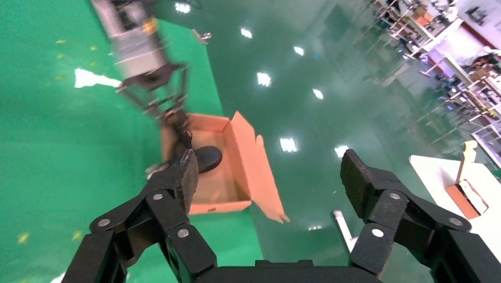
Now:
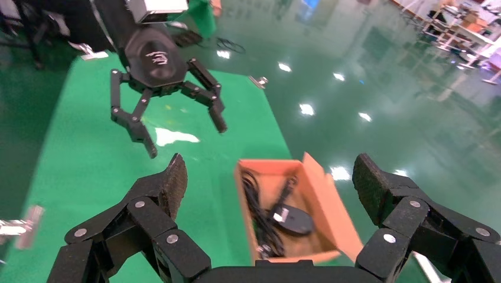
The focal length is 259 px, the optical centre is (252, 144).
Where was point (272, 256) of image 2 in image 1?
hidden
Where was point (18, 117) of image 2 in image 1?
out of view
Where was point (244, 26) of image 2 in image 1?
out of view
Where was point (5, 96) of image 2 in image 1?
out of view
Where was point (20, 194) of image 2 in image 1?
out of view
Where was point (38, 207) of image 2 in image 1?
out of view
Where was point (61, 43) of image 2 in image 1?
out of view
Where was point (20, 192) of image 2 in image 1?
out of view
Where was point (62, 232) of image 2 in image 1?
out of view
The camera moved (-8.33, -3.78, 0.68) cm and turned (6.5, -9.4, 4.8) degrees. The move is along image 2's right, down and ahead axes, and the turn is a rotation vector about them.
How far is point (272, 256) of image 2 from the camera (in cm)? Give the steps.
Match in image 1: hidden, so can't triangulate
Depth by eye: about 51.8 cm
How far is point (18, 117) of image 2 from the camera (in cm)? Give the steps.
Match in image 1: out of view, so can't triangulate
Depth by eye: about 128.3 cm
